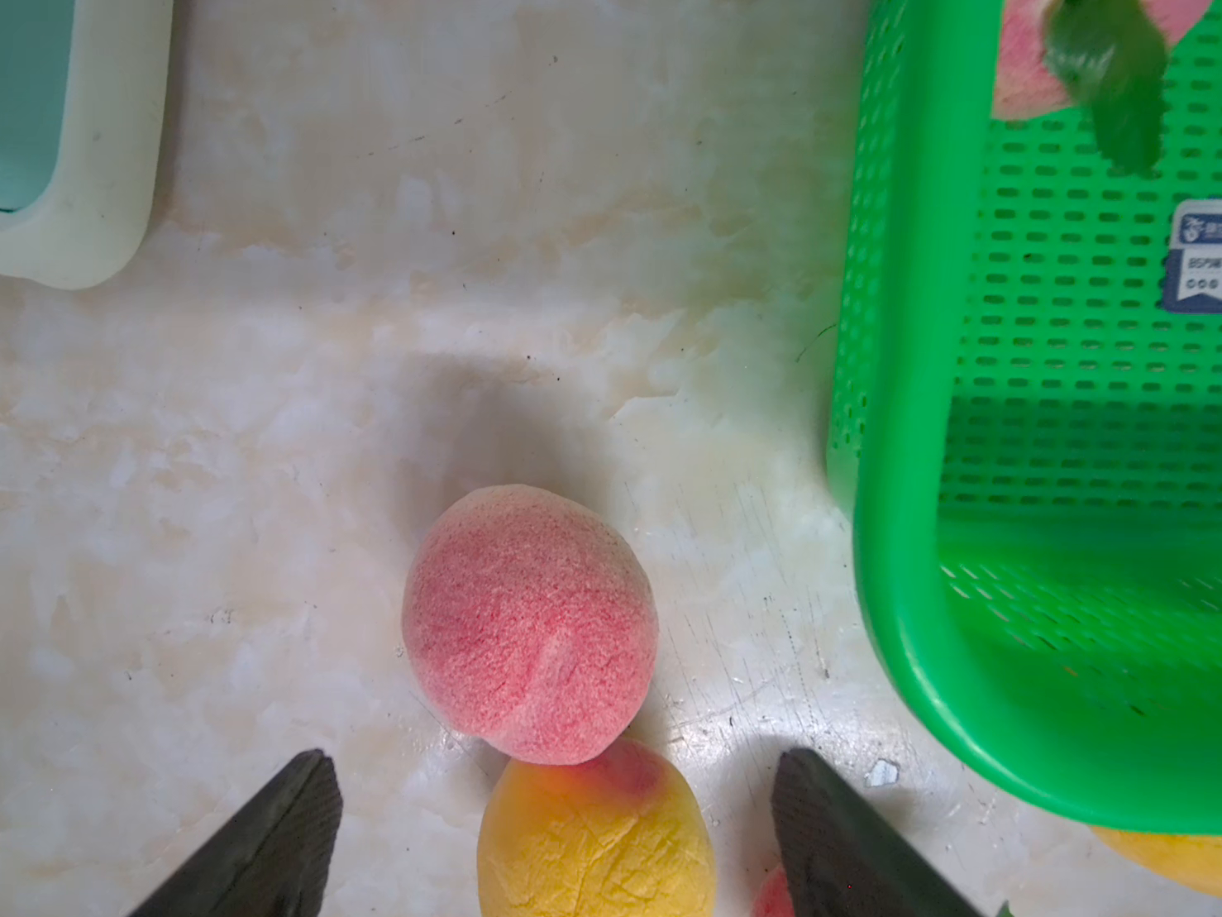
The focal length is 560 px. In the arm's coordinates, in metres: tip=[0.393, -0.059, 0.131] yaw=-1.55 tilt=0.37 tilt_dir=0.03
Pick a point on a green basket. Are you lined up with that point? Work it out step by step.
Green basket: pixel (1085, 451)
Where the gripper would land: (547, 668)
Error right in the picture ≈ 0.189 m
Error up in the picture ≈ 0.046 m
Picture right, in the arm's axes = (cos(yaw), sin(yaw)) = (cos(-1.55), sin(-1.55)) = (0.021, -1.000)
Picture up, in the arm's axes = (-sin(yaw), cos(yaw)) = (1.000, 0.021)
Move = error right · picture right + error up · picture up = 0.189 · (0.021, -1.000) + 0.046 · (1.000, 0.021) = (0.050, -0.188) m
Target = tip + move = (0.393, -0.059) + (0.050, -0.188) = (0.443, -0.247) m
Length of the move = √(0.050² + (-0.188)²) = 0.195 m
Lined up (within 0.02 m)? 0.195 ≥ 0.02, so no
